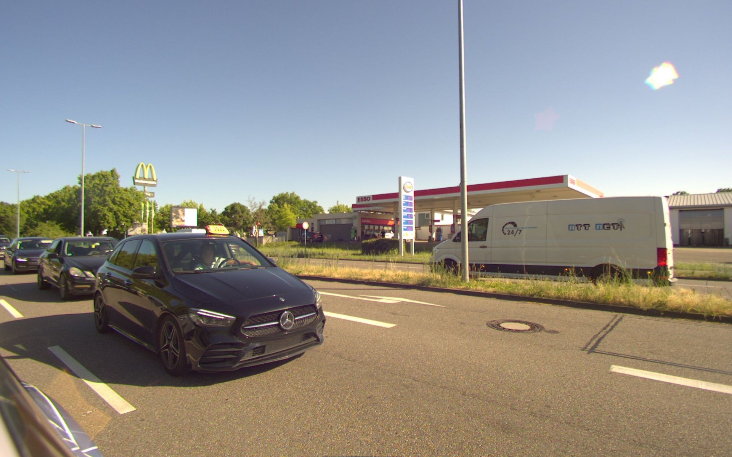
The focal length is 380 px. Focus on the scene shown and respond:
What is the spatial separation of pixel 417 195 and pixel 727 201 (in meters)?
35.2

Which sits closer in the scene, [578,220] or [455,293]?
[455,293]

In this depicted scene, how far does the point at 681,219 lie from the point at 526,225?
3434 mm

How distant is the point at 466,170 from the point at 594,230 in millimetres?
3664

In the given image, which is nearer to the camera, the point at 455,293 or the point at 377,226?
the point at 455,293

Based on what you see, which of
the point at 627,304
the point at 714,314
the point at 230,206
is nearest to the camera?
the point at 714,314

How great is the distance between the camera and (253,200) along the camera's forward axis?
4650cm

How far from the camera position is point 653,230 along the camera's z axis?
29.8 feet

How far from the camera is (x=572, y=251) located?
33.3ft

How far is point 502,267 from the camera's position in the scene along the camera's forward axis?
11304 mm

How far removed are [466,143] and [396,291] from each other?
4167mm

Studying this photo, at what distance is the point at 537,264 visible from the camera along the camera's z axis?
1071cm

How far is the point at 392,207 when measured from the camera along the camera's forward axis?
166ft

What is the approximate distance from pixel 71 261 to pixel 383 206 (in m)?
39.6

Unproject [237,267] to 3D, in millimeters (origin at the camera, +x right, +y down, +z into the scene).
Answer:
(-1941, 621, 6008)

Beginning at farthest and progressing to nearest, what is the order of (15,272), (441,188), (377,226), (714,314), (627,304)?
(377,226) > (441,188) > (15,272) > (627,304) > (714,314)

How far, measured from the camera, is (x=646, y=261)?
9066mm

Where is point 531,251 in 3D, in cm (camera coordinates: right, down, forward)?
(488, 66, 1082)

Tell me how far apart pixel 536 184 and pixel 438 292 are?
26.8 meters

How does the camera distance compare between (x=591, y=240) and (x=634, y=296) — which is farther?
(x=591, y=240)

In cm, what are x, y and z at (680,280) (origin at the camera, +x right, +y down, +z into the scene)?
(732, 119, 869)

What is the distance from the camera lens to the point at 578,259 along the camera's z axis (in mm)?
10022

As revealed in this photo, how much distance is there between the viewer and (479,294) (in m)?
8.82
